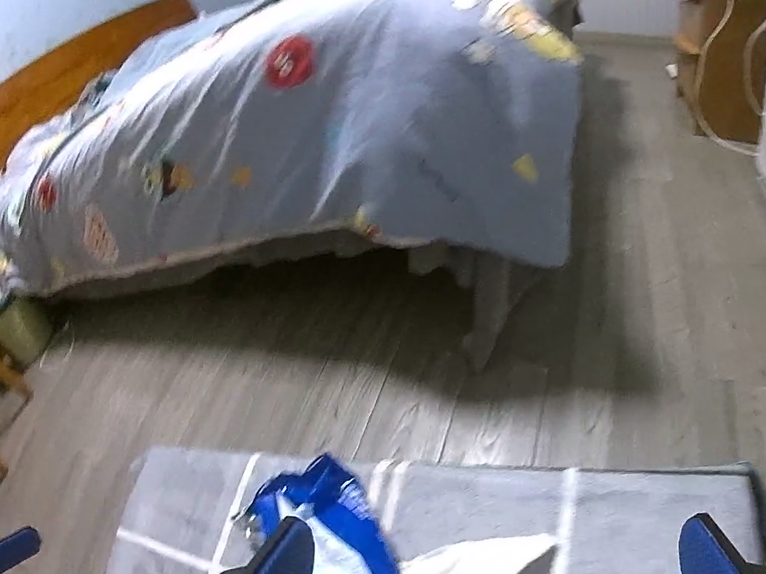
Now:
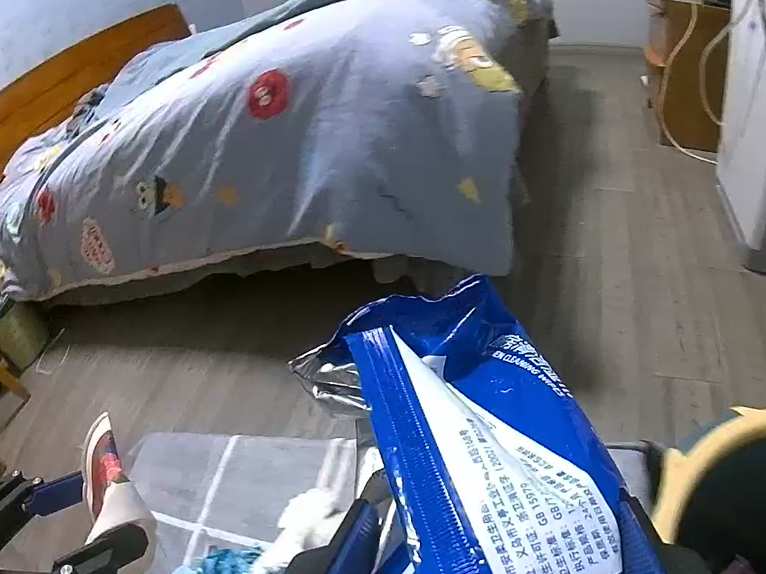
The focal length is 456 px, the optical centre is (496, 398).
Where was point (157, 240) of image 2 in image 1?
[165, 227]
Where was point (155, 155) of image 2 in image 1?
[161, 135]
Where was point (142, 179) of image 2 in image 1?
[147, 161]
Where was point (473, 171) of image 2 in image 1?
[531, 146]
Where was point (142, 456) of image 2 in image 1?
[145, 473]
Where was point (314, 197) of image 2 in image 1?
[343, 175]
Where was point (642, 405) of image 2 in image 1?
[702, 412]
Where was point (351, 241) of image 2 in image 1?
[385, 226]
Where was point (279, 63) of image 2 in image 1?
[301, 29]
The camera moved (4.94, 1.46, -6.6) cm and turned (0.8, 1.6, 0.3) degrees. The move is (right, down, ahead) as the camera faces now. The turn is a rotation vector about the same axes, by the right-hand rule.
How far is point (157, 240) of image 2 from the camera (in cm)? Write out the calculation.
Match in image 1: (165, 227)
Lens distortion: too large to triangulate
Depth ≈ 67.2 cm
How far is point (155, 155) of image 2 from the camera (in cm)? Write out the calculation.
Match in image 1: (161, 135)
Lens distortion: too large to triangulate
Depth ≈ 54.9 cm
